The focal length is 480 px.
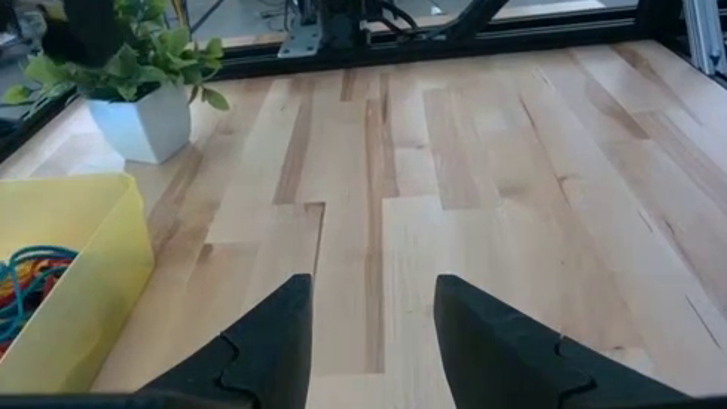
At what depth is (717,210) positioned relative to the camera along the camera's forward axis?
32.8 cm

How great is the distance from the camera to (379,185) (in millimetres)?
387

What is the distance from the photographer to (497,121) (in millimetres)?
453

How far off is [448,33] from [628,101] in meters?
0.21

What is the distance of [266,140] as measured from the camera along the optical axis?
1.518 feet

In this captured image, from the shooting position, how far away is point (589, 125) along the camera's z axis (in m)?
0.43

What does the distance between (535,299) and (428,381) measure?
3.25 inches

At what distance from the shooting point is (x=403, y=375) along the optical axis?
0.24m

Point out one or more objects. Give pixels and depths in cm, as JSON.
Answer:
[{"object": "bin", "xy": [76, 281], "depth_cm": 24.0}]

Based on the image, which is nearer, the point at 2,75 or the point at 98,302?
the point at 98,302

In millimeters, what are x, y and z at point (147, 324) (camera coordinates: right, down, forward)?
(-132, 74, 285)

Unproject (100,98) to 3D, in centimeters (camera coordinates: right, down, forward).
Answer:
(-22.8, -9.2, 40.3)

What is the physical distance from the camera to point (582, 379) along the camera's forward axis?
0.06 metres

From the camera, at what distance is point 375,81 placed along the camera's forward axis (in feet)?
1.82

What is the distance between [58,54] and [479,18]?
18.34 inches

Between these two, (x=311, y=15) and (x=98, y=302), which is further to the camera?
(x=311, y=15)

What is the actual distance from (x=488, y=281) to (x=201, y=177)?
0.860 feet

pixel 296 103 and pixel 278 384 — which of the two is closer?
pixel 278 384
